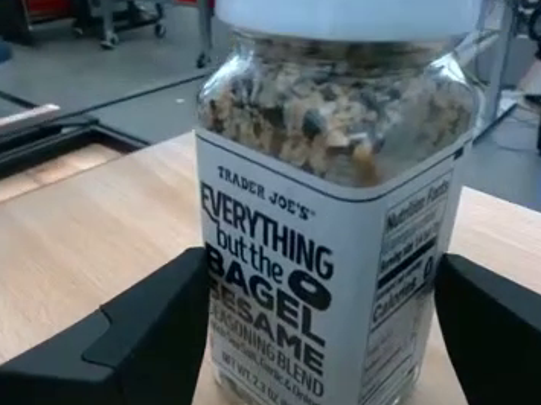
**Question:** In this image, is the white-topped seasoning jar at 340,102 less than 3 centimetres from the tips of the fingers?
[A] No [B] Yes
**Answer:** A

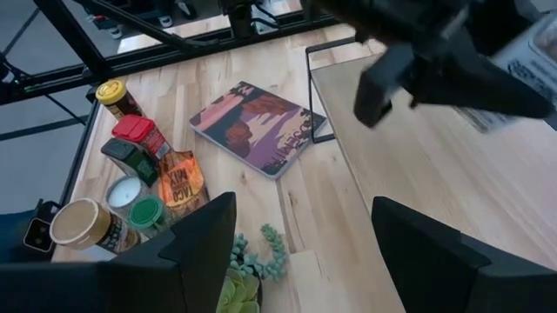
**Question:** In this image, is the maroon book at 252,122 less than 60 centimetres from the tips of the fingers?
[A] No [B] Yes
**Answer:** B

